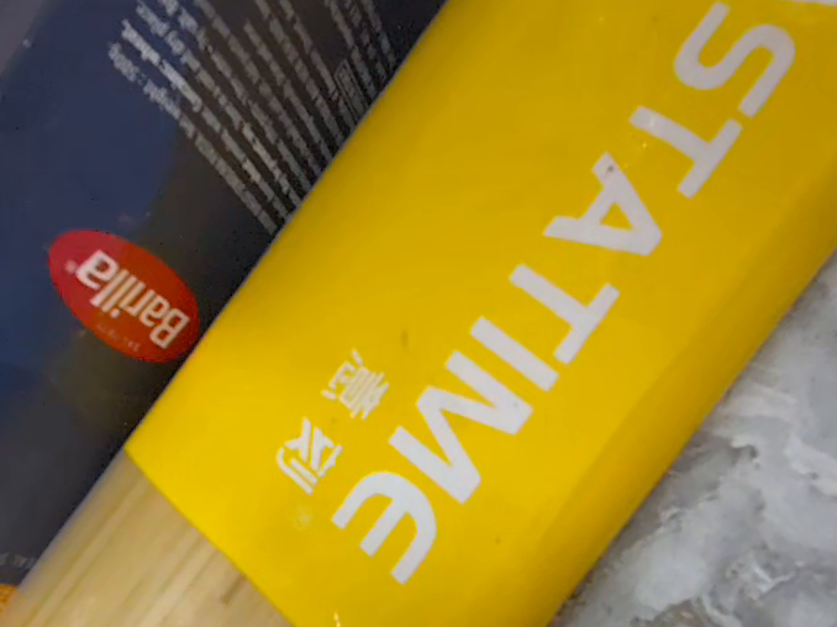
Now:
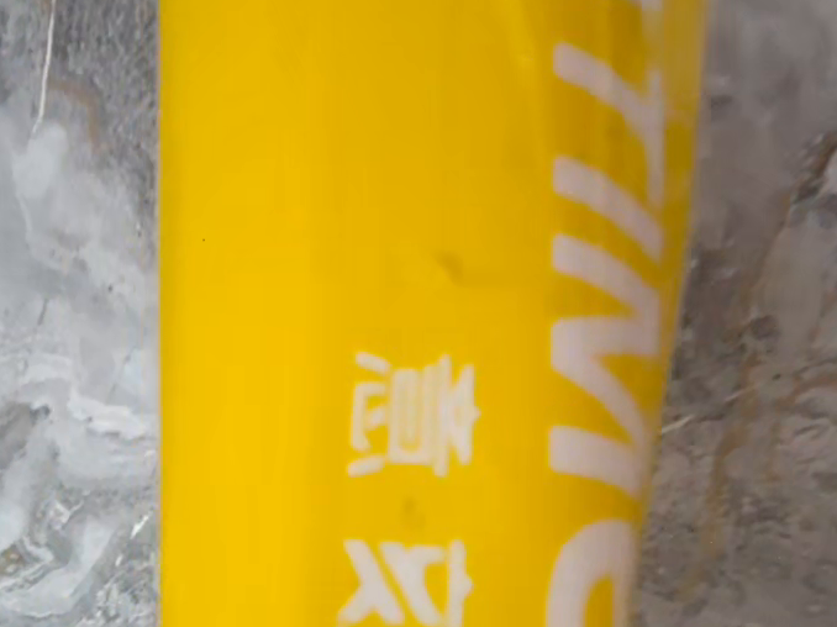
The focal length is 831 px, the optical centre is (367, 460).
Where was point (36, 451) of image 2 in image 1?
[726, 493]
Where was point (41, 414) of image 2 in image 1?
[738, 451]
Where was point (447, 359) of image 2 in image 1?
moved
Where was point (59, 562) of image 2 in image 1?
out of view
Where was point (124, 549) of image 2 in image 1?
out of view
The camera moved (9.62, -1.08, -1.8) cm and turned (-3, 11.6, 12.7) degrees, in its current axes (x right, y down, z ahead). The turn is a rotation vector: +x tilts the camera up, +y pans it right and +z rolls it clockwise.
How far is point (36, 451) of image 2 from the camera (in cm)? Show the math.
In image 1: (726, 493)
Lens distortion: small
With the camera's turn undone = (726, 493) rotated by (3, -11.6, -12.7) degrees = (536, 392)
Shift in x = 536 - 36 = 500 px
Pixels from centre = 536 - 367 = 169 px
Depth = (focal length · move right - pixels from centre · move ahead) / shift = (831 · 9.62 - 169 · (-1.8)) / 500 = (7994.22 - (-304.2)) / 500 = 8298.42 / 500 = 16.6 cm
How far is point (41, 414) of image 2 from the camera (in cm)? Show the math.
In image 1: (738, 451)
Lens distortion: small
With the camera's turn undone = (738, 451) rotated by (3, -11.6, -12.7) degrees = (538, 351)
Shift in x = 538 - 41 = 497 px
Pixels from centre = 538 - 367 = 171 px
Depth = (focal length · move right - pixels from centre · move ahead) / shift = (831 · 9.62 - 171 · (-1.8)) / 497 = (7994.22 - (-307.8)) / 497 = 8302.02 / 497 = 16.7 cm
